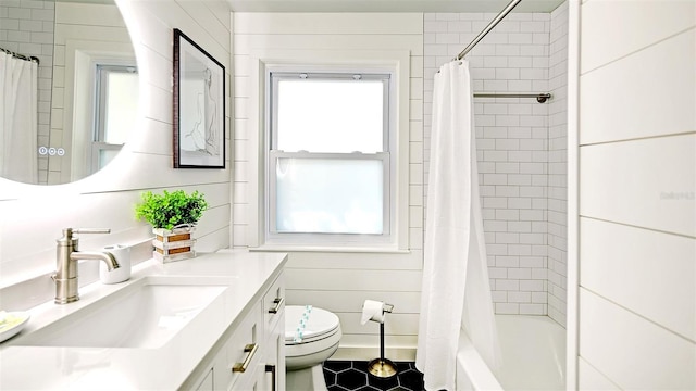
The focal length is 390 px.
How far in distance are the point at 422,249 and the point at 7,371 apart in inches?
88.0

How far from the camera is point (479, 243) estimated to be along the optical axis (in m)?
2.04

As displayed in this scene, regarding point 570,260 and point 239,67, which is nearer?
point 570,260

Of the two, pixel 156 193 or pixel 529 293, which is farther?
pixel 529 293

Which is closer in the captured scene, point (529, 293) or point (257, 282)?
point (257, 282)

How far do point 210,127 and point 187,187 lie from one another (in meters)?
0.41

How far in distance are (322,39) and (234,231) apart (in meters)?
1.44

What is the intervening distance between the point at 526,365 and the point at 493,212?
985 mm

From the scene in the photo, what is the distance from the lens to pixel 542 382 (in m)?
2.33

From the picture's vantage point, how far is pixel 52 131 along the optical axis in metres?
1.12

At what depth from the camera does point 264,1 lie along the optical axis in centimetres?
246

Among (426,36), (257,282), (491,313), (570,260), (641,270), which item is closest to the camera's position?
(641,270)

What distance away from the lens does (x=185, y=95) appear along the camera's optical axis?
1913mm

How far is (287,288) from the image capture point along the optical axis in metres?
2.65

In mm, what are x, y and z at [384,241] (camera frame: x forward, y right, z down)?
(2742, 258, 327)

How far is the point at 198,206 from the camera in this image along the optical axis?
172cm

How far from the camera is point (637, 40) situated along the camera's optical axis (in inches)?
26.7

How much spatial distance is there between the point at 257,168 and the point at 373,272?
1056 mm

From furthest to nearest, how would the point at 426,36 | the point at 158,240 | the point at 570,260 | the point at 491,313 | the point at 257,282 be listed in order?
the point at 426,36, the point at 491,313, the point at 158,240, the point at 257,282, the point at 570,260

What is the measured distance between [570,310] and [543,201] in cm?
192

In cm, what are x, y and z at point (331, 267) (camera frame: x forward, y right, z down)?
(264, -12, 49)

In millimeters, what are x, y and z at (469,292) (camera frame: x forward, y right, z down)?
(2094, 656, 526)

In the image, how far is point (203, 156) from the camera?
213cm
